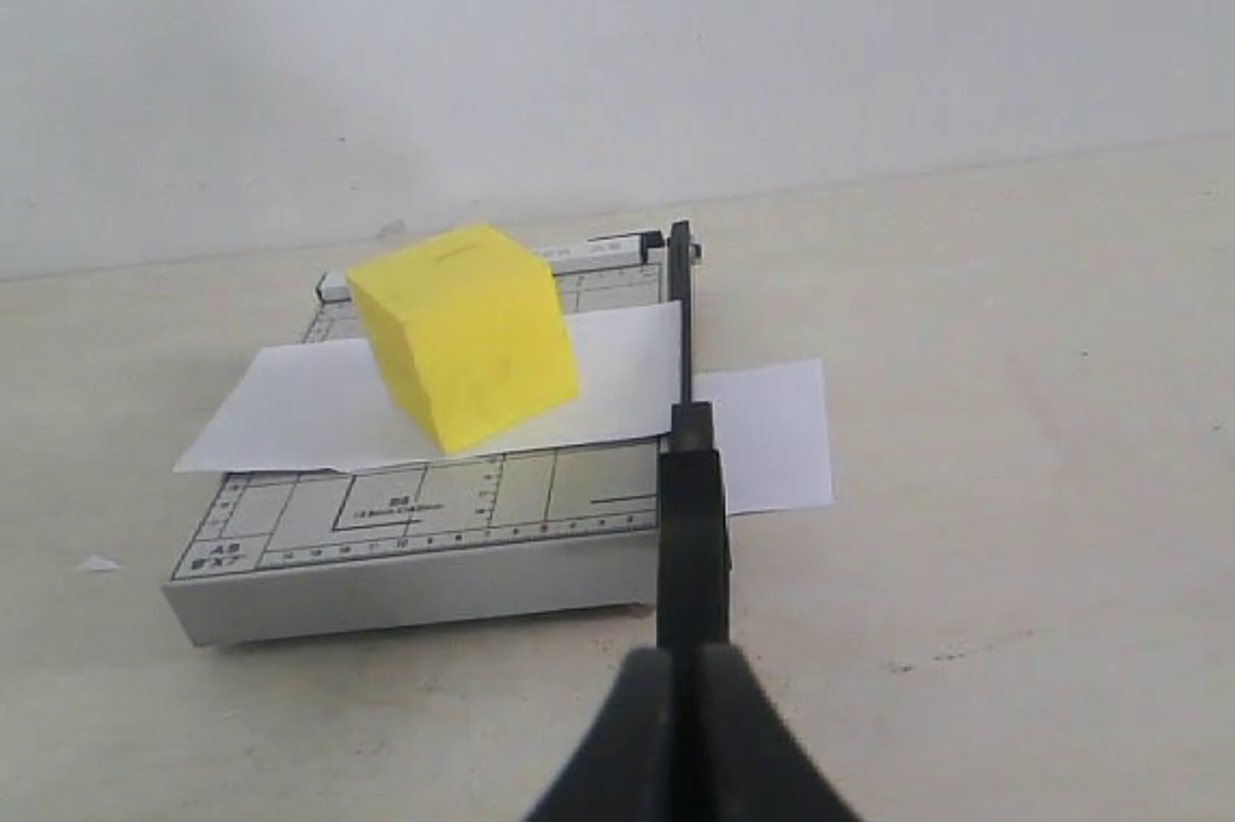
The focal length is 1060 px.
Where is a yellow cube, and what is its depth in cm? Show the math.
Pixel: (463, 333)
Edges: (434, 236), (505, 430)
Size in the image = √((505 - 434)² + (430 - 236)²) = 207 px
True size ≈ 8.3 cm
Depth = focal length × true size / size in the image = 1060 × 8.3 / 207 = 42.5 cm
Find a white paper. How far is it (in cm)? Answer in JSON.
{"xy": [303, 398], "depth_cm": 46.0}
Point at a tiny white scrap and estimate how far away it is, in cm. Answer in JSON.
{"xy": [98, 564], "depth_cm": 44.7}
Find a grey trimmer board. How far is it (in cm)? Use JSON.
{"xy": [411, 505], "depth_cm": 39.0}
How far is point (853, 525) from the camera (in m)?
0.407
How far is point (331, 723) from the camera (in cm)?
36.0
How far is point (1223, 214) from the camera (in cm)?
56.8
